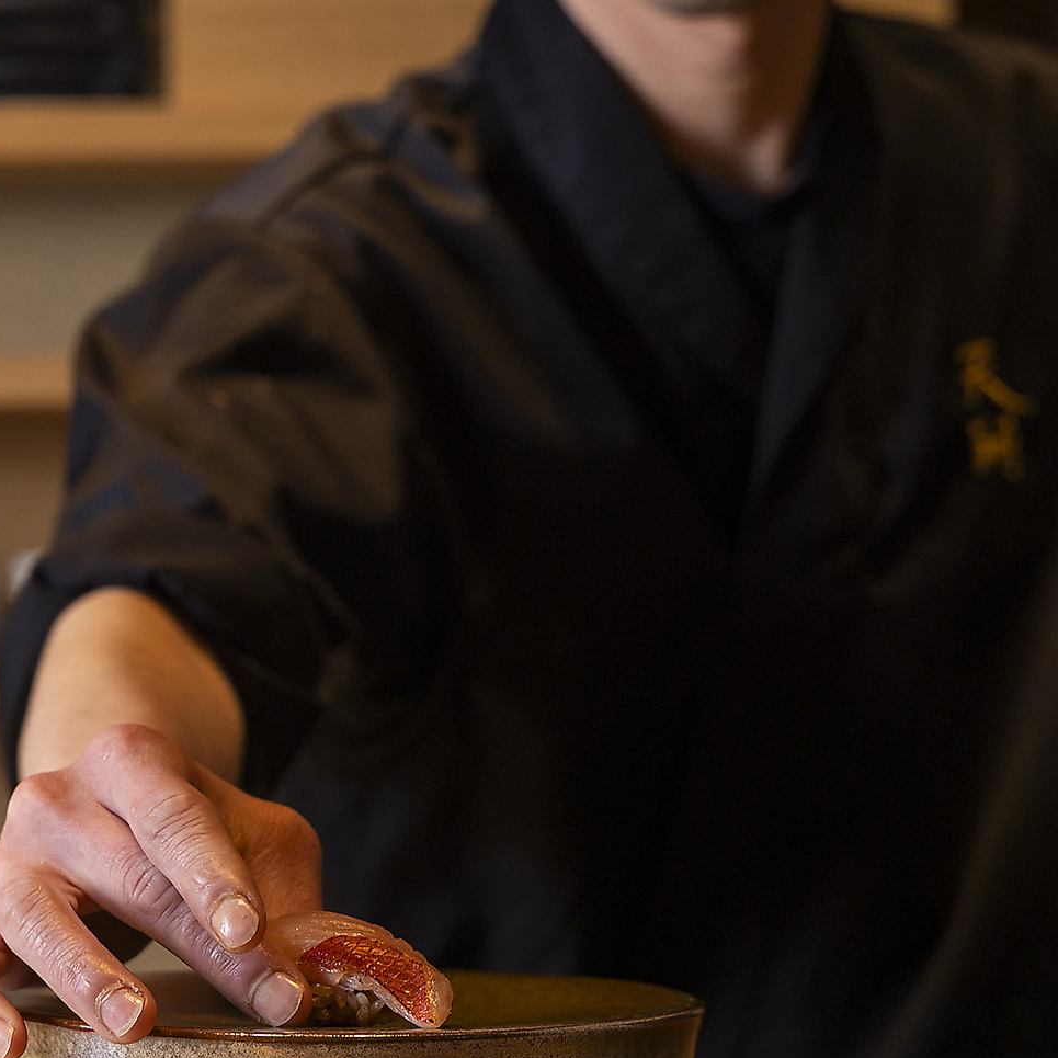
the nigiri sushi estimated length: 6.3 cm
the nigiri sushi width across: 3.3 cm
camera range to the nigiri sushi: 83.7 cm
